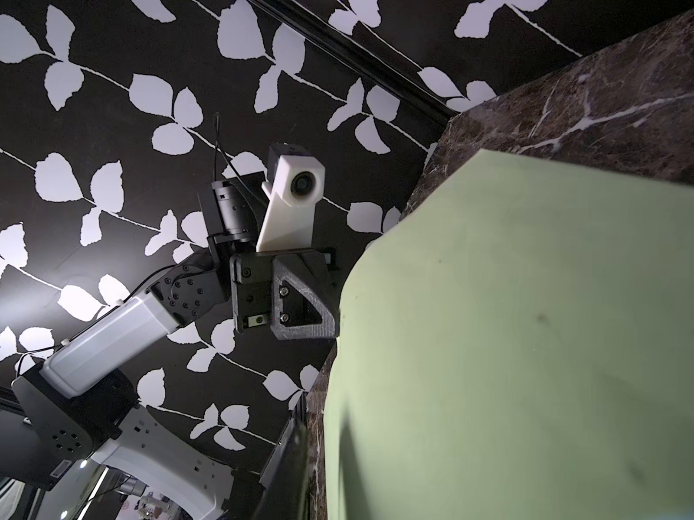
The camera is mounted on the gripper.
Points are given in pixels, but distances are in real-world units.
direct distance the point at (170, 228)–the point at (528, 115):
684 mm
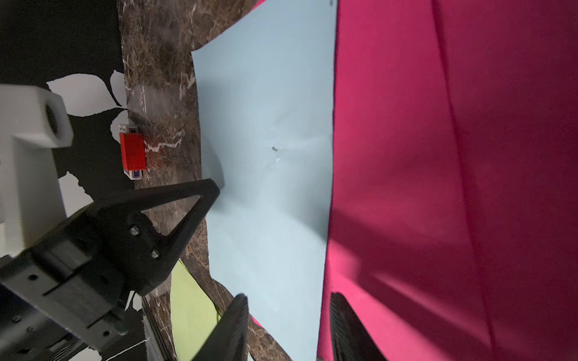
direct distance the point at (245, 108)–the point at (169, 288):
341 mm
